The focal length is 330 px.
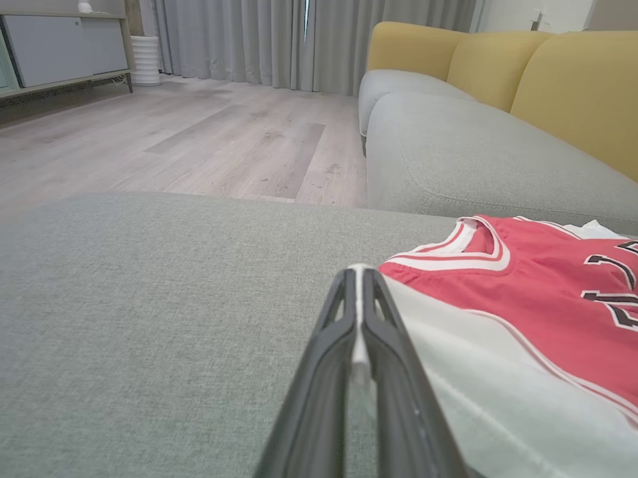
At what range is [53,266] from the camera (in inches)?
9.73

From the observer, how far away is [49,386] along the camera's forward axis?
0.534ft

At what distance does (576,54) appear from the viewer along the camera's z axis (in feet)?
3.207

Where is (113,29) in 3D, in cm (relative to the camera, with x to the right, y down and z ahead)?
(-132.8, -136.0, 225.6)

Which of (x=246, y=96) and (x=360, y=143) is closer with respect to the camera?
(x=360, y=143)

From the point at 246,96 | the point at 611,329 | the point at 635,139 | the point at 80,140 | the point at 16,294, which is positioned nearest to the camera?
the point at 611,329

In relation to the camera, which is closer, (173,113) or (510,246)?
(510,246)

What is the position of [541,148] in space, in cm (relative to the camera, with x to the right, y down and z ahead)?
(50.4, -20.8, 68.7)

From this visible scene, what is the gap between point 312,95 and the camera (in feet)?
10.336

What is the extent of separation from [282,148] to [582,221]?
1.435 meters

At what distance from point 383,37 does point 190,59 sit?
1984mm

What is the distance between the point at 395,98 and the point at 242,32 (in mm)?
2614

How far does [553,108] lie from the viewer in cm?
105.5

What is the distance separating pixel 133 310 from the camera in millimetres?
206

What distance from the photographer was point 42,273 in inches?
9.46

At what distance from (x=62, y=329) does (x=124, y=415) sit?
0.254 feet

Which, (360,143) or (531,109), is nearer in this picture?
(531,109)

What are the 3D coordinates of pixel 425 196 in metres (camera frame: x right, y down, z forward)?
(0.177, -0.071, 0.529)

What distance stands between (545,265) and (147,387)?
0.879ft

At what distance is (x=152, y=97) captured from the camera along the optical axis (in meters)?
2.463

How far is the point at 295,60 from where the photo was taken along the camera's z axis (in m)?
3.265

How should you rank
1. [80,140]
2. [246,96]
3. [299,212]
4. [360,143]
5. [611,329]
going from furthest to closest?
[246,96] → [360,143] → [80,140] → [299,212] → [611,329]

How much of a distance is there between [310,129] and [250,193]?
1007mm
